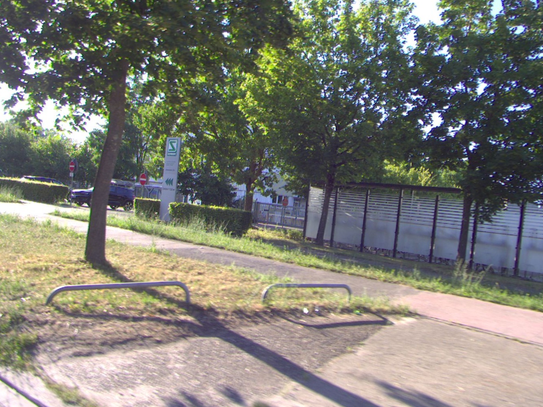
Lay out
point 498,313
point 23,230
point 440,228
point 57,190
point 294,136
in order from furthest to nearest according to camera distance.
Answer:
point 57,190, point 440,228, point 294,136, point 23,230, point 498,313

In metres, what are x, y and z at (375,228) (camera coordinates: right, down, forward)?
(4.54, 1.03, 17.11)

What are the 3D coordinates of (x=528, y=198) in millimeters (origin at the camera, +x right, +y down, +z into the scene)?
(7112, -135, 10681)

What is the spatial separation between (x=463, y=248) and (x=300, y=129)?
685 centimetres

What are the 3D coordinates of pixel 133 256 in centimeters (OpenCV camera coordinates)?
(-307, 114, 908)

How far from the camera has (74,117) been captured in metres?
7.50

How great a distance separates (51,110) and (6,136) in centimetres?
6680

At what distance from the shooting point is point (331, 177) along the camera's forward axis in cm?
1582

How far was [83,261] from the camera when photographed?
750 centimetres

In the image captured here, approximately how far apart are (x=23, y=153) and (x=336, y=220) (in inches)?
2399

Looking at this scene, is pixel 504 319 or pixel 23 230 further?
pixel 23 230

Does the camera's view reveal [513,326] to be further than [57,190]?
No

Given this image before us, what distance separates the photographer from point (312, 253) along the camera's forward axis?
13724 millimetres

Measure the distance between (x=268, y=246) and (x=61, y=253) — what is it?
21.2 ft

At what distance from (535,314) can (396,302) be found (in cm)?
262

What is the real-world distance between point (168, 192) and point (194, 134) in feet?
10.0

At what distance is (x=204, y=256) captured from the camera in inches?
396

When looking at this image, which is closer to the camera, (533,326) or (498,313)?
(533,326)

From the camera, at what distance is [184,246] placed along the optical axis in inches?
461

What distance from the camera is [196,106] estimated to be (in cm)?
737

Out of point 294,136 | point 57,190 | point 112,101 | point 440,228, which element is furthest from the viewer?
point 57,190

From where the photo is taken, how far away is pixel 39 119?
7355 mm

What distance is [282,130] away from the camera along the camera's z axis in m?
15.2
